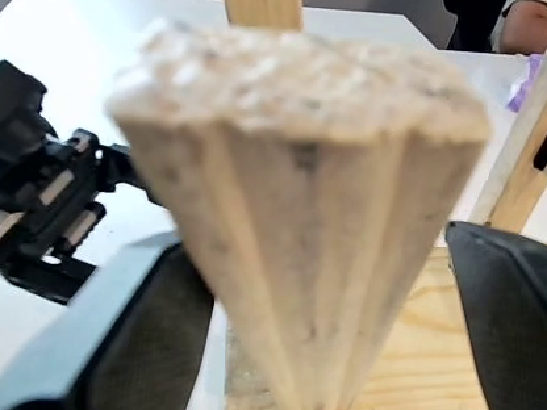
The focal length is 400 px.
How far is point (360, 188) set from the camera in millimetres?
60

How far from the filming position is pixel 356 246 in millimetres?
69

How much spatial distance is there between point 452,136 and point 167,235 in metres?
0.055

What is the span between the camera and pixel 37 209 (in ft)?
0.682

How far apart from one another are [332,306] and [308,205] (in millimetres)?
34

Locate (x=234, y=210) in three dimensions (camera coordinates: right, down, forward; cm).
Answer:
(-0.6, 0.1, 6.4)

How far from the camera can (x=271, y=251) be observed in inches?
2.76

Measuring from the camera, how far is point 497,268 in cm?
6.9

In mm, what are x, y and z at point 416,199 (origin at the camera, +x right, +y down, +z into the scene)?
(23, -1, 63)

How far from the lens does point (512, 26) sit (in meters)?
0.807

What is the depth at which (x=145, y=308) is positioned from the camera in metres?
0.065

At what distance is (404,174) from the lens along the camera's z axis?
5.9cm

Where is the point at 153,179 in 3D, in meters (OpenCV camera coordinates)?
(-0.018, -0.004, 0.064)

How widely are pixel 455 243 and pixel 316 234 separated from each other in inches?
1.60

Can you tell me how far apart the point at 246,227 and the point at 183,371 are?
32 mm

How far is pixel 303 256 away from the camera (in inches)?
2.82
